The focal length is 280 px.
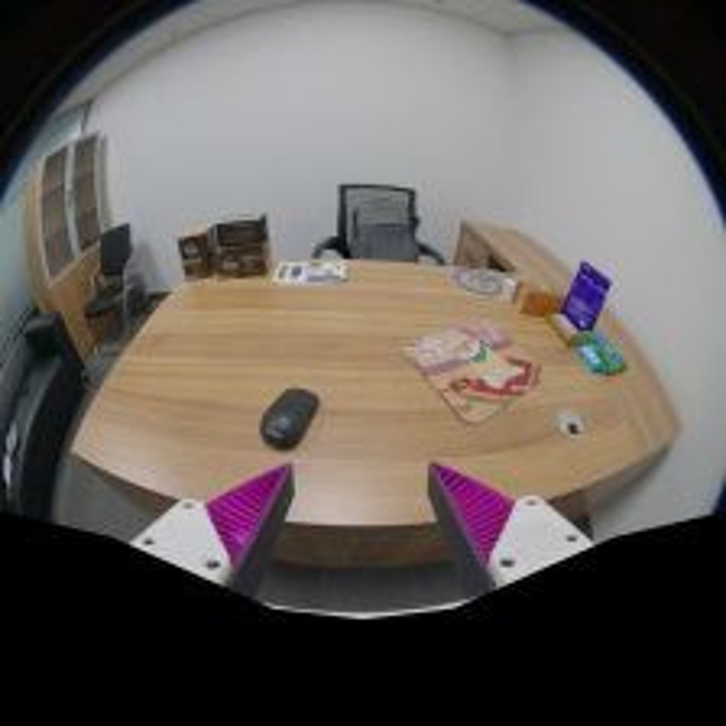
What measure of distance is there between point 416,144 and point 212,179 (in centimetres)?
138.1

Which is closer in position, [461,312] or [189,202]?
[461,312]

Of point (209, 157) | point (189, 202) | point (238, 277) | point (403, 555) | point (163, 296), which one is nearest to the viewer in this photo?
point (403, 555)

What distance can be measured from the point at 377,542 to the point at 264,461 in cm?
24.6

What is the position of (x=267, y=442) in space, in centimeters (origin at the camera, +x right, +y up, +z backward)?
(-13.4, -11.3, -37.1)

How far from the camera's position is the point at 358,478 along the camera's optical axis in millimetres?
347

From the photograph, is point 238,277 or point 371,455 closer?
point 371,455

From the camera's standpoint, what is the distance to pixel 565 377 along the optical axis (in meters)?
0.51

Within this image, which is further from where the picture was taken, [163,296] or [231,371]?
[163,296]

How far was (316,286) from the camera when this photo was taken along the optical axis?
0.70 metres

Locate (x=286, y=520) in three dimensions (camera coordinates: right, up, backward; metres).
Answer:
(-0.092, -0.191, -0.295)

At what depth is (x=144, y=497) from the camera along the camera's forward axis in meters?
0.32

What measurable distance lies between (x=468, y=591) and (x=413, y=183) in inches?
77.44

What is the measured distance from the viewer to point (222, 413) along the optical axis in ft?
1.32

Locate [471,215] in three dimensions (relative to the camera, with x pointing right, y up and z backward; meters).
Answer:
(0.758, 1.025, -1.696)

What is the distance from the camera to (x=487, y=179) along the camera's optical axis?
4.940ft

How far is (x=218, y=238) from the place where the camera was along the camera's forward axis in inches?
25.42

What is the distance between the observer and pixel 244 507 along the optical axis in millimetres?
106

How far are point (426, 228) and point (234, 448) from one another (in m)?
1.87

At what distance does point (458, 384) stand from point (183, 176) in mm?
2173

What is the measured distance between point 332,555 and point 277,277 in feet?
2.46

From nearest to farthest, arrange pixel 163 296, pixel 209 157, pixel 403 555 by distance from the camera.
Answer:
pixel 403 555 < pixel 209 157 < pixel 163 296

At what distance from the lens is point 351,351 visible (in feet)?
1.73
